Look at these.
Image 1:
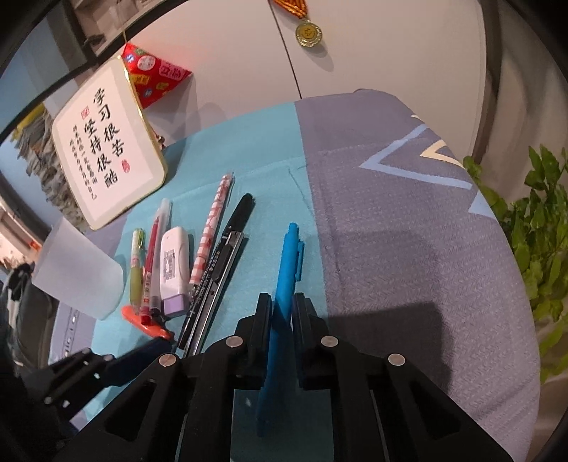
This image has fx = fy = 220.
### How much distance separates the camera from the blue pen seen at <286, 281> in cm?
13.0 centimeters

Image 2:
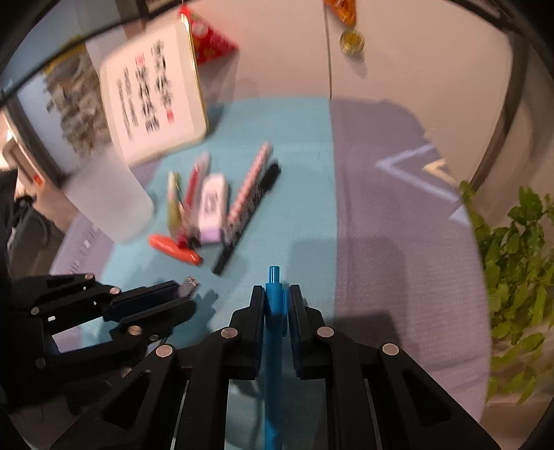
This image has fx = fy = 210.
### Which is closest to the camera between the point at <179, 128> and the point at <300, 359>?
the point at <300, 359>

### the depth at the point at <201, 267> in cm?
17.8 centimeters

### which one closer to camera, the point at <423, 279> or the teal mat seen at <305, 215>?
the point at <423, 279>

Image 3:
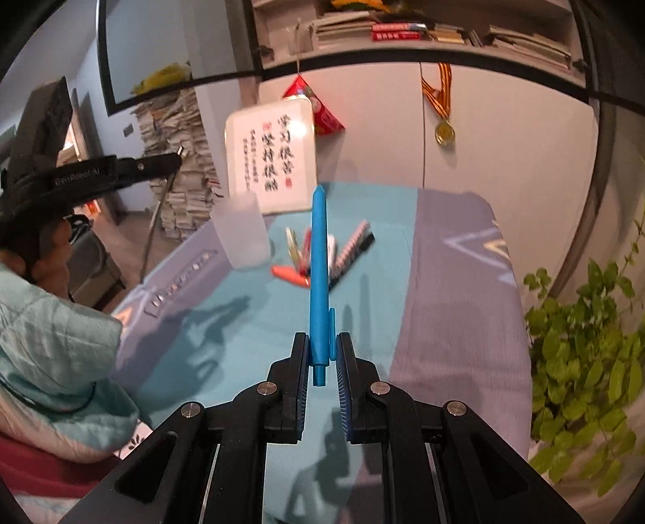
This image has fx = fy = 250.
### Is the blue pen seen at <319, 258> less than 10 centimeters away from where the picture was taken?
no

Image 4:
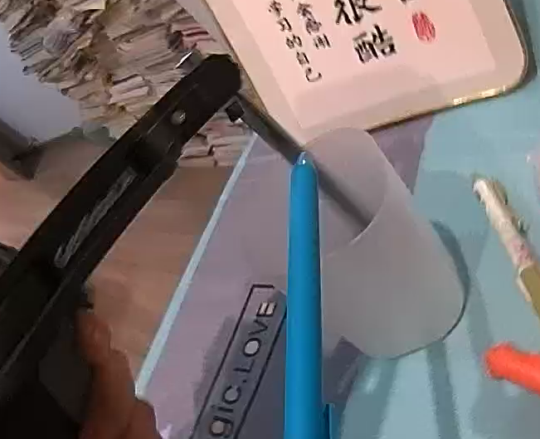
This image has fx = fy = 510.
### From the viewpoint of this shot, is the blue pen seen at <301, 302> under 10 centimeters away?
no

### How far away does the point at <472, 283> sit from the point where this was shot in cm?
24.7 centimeters

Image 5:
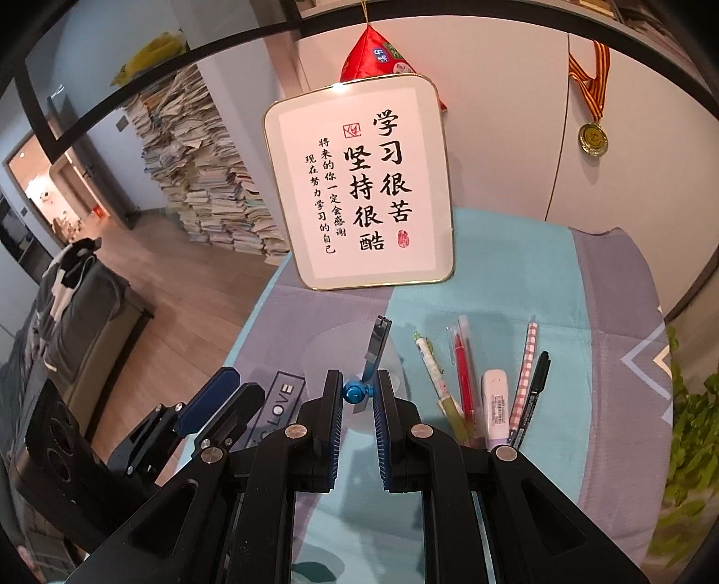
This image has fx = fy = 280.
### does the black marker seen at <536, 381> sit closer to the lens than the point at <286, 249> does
yes

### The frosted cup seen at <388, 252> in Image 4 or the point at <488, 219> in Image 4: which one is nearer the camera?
the frosted cup seen at <388, 252> in Image 4

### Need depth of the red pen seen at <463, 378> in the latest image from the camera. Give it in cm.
24.5 centimeters

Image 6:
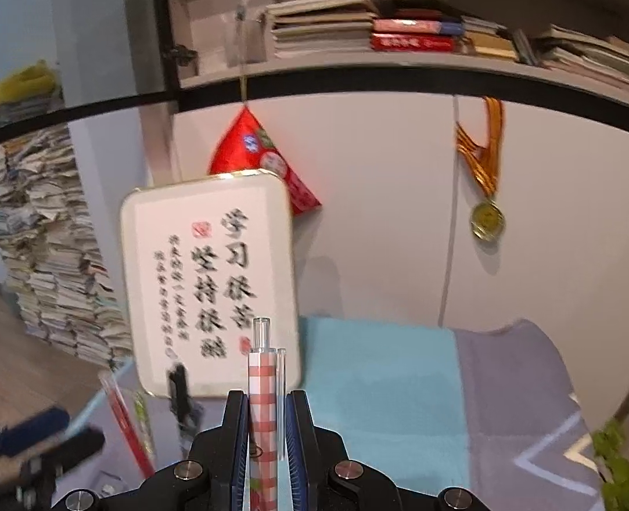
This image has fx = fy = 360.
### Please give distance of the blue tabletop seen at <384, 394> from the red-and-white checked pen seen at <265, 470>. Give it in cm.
29.0 centimeters

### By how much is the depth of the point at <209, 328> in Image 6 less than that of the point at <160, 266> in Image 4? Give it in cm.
107.8 centimeters

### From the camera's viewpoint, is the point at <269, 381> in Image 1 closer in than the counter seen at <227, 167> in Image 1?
yes

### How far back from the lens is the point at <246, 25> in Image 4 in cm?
35.8 centimeters

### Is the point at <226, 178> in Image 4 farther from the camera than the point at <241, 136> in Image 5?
yes

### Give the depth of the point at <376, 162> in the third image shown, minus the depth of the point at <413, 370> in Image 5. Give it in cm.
42.3 centimeters

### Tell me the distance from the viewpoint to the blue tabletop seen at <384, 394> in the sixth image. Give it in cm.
36.6 centimeters

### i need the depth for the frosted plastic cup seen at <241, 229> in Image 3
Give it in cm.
32.3 centimeters

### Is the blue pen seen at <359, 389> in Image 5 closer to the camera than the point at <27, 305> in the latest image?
yes

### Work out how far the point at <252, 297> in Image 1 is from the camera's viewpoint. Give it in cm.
14.3 centimeters

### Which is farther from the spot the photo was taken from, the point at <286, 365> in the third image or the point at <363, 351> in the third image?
the point at <363, 351> in the third image

